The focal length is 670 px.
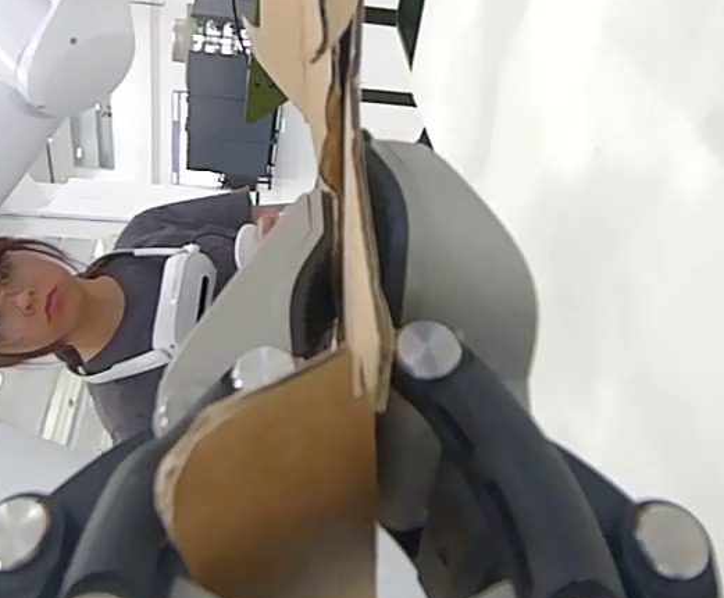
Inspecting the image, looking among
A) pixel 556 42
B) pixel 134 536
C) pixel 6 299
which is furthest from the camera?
pixel 6 299

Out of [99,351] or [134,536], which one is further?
[99,351]

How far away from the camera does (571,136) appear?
404mm

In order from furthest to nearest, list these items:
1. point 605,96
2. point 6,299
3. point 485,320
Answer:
point 6,299 > point 605,96 > point 485,320

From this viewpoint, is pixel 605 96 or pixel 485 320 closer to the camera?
pixel 485 320

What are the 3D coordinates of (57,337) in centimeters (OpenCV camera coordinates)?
(-42.5, 4.8, 92.4)

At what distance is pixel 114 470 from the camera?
8.4cm

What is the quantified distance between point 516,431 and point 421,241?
3.9cm

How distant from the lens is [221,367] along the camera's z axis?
94 millimetres

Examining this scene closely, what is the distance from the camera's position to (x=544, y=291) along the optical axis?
0.451 meters

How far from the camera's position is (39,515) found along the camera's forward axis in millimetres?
77

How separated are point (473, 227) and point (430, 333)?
2.9cm

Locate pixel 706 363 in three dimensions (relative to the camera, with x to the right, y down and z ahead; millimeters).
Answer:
(151, 28, 294)

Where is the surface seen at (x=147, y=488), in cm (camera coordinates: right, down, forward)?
(-2.4, 2.1, 7.8)

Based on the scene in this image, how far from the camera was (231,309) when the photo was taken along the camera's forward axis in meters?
0.103

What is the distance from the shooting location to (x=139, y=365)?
3.073 ft

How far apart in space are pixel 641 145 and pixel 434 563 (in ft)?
0.969

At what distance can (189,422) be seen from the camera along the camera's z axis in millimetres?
86

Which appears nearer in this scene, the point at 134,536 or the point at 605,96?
the point at 134,536

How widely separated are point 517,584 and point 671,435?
0.285 metres

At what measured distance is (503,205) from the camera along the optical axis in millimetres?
512

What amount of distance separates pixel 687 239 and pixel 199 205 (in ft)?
2.744

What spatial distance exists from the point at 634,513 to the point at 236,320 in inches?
2.31
